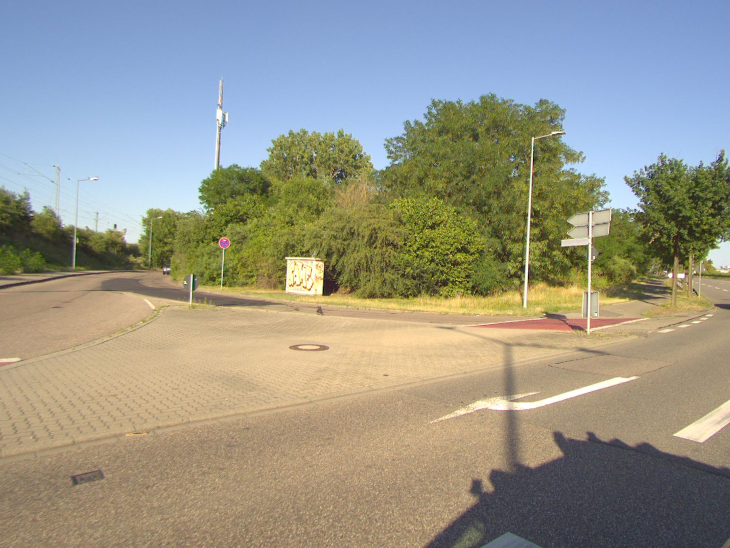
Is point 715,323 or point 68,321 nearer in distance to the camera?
point 68,321

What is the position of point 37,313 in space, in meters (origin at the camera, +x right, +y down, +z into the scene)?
(-8.50, 1.00, 12.75)

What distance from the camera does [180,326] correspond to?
38.9ft

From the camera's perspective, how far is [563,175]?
38.3 m

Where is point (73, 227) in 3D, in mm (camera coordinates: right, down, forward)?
(-44146, -6729, 74271)

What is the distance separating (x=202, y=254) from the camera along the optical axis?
36.4 meters

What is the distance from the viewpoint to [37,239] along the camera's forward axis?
52946 millimetres

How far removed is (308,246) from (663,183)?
19695mm

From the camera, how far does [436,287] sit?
27741 millimetres

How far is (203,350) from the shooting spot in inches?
344

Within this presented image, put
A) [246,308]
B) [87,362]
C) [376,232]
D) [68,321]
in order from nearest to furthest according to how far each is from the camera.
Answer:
[87,362] < [68,321] < [246,308] < [376,232]

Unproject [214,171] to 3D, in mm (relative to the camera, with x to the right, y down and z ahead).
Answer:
(-13334, -8750, 43380)

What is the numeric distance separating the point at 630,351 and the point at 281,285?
23.8 meters

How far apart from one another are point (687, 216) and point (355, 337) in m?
21.9

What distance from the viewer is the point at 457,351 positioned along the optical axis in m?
9.39

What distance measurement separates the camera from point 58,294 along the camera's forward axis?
1831cm

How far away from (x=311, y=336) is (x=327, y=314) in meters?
5.19

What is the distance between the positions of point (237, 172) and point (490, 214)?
2200cm

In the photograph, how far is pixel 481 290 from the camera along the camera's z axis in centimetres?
2884

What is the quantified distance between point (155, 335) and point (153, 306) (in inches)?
271

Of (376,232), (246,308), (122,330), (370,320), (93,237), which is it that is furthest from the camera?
(93,237)

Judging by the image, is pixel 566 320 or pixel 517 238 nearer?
pixel 566 320

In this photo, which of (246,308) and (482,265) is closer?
(246,308)
